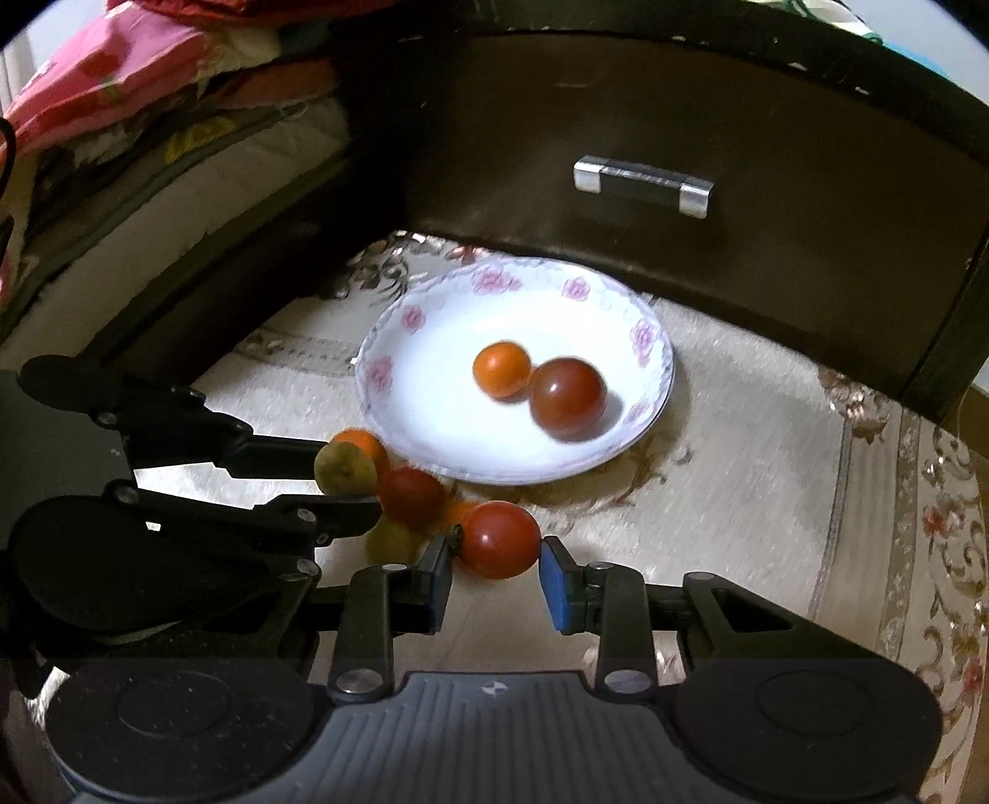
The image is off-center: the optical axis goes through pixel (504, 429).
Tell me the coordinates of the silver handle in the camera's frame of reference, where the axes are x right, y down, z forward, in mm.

(91, -157, 245)

